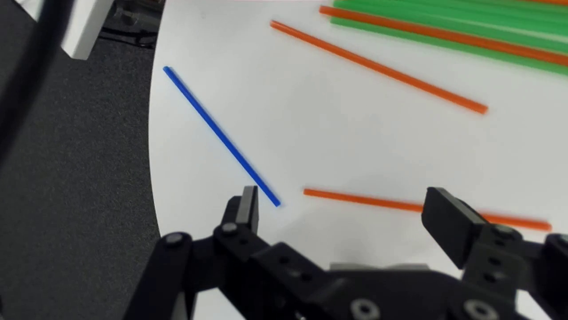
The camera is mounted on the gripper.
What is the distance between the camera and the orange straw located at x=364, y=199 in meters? 0.362 m
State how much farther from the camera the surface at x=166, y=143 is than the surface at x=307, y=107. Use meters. 0.089 m
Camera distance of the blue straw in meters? 0.417 m
